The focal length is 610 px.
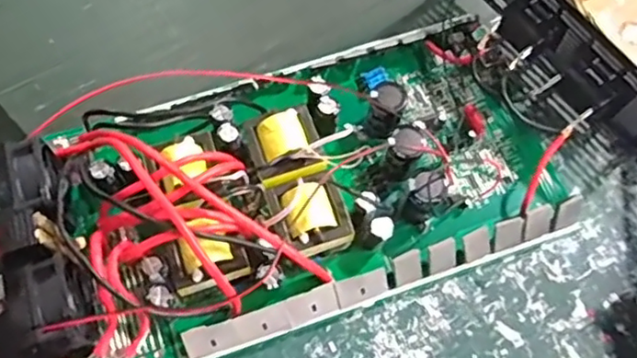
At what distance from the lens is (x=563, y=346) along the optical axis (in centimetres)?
38.6

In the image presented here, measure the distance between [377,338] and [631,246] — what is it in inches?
7.20

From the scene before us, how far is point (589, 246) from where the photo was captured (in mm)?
410

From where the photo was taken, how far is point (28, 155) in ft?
1.205

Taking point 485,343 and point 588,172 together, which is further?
point 588,172

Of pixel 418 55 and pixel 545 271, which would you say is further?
pixel 418 55

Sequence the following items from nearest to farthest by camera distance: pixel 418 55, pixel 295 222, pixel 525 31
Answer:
pixel 295 222
pixel 525 31
pixel 418 55

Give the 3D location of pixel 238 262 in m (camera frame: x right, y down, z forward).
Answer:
(-0.048, 0.050, 0.369)

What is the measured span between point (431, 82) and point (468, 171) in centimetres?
7.4

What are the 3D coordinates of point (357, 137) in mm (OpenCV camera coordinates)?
(28, -30, 432)

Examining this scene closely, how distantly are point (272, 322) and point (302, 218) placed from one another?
0.066 m

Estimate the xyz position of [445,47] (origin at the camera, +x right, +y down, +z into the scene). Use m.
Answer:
(0.093, -0.096, 0.445)

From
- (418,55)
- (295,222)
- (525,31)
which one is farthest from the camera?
(418,55)

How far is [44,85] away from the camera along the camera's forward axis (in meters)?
0.462

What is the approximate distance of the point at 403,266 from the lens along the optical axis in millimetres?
378

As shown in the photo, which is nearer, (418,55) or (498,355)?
(498,355)

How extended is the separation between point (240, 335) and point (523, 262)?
0.190 meters

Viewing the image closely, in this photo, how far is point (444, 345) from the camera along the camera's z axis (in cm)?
38.6

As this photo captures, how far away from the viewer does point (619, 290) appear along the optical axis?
40.0 cm

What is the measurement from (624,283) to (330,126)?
0.716 ft

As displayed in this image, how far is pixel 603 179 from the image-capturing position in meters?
0.428

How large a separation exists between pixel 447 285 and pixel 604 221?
0.388 ft

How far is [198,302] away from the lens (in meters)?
0.385
